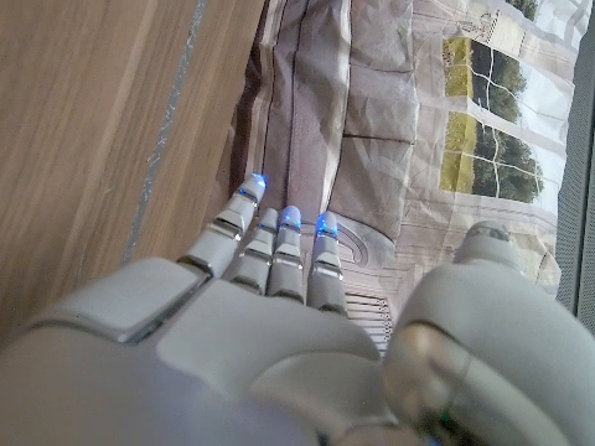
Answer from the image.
### Estimate depth: the point at [247, 74].
59.9 centimetres

### Estimate the distance between the camera and the point at [510, 151].
57.5 centimetres

### From this vantage point, how far off is the point at [267, 60]?
59.8 centimetres

### Can you tell how far the point at [222, 37] is from the camera?
40.3 centimetres

### If I'm looking through this camera, how far away is the point at [389, 171]?
55.9 centimetres

### Find the depth of the point at [476, 208].
54.0 centimetres

### Judge whether the point at [210, 159] lies more than 20 centimetres away from the camera. Yes or no?
yes

